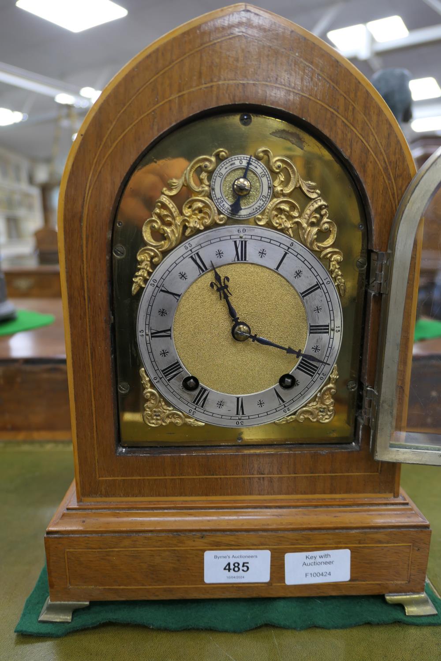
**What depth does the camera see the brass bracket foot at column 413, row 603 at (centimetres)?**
46.9 centimetres.

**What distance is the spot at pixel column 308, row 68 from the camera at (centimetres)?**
42.2 centimetres.

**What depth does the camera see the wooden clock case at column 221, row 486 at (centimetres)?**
47.6 centimetres.

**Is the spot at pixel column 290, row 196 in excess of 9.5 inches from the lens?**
Yes.

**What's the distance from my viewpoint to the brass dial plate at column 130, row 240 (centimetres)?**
44.3 centimetres.

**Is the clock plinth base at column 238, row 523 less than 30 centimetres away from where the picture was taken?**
No.

